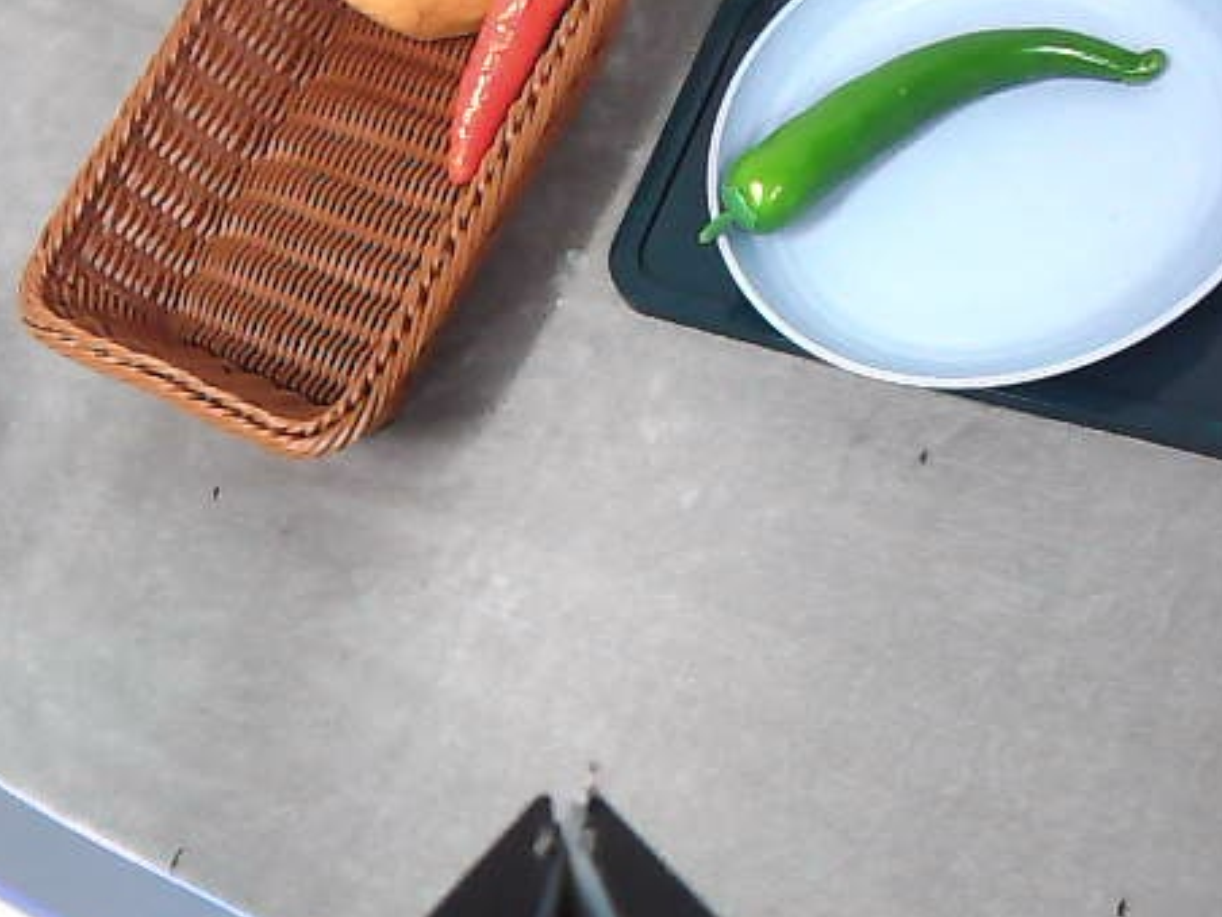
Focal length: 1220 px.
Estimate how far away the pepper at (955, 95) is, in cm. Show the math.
True size ≈ 14.5 cm
Opposite edges: (720, 189), (1099, 38)
Apparent size = √((1099 − 720)² + (189 − 38)²) = 408 px
Distance = focal length × true size / apparent size = 1220 × 14.5 / 408 = 43.4 cm
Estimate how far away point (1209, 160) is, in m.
0.424
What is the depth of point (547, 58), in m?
0.466
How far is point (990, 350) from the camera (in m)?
0.437
